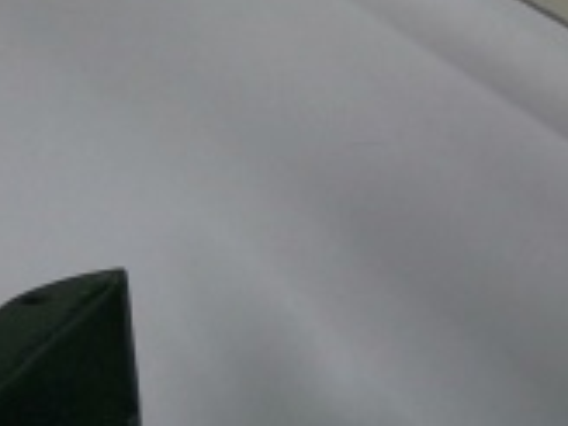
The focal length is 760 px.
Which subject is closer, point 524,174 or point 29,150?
point 524,174

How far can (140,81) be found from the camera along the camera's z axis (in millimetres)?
162

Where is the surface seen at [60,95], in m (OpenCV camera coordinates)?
(-0.045, -0.024, 0.166)

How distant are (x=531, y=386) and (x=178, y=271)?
6.5cm

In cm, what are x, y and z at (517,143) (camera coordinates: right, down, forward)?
(4.2, -1.3, 13.2)

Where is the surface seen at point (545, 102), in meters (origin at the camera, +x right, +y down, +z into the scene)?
(0.049, -0.021, 0.135)

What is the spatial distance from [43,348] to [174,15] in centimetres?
11.5

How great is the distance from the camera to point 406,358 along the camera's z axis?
0.12 meters

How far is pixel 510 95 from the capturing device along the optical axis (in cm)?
13.8

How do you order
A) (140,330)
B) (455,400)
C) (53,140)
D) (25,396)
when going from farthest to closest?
(53,140) > (140,330) > (455,400) > (25,396)

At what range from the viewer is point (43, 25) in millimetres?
177

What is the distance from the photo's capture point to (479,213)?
5.04 inches

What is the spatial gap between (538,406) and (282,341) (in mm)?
43

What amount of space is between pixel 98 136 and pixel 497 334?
0.289 ft

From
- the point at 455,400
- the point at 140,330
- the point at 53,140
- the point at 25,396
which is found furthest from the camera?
the point at 53,140

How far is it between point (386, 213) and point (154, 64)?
0.06 meters

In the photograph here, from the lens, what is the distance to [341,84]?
0.15 m

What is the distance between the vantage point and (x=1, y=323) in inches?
2.95

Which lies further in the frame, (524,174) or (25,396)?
(524,174)

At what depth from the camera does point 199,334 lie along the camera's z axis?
132 mm

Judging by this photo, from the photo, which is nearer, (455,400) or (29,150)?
(455,400)

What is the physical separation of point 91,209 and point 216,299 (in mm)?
33

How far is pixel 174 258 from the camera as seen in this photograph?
0.14 metres
